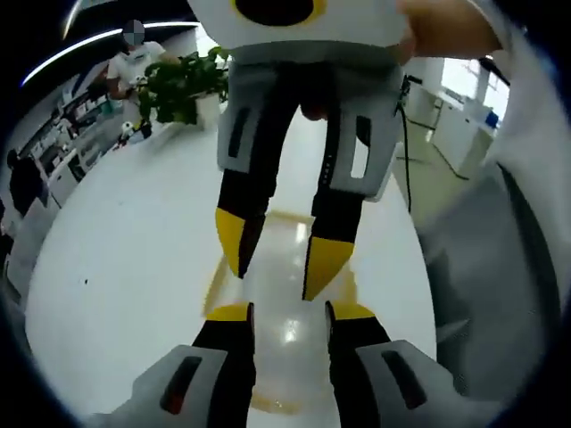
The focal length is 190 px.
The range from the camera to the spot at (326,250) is 89 mm.
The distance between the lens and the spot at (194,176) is 362 mm.
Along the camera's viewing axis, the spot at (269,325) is 185 mm out.
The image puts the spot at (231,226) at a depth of 104 mm.
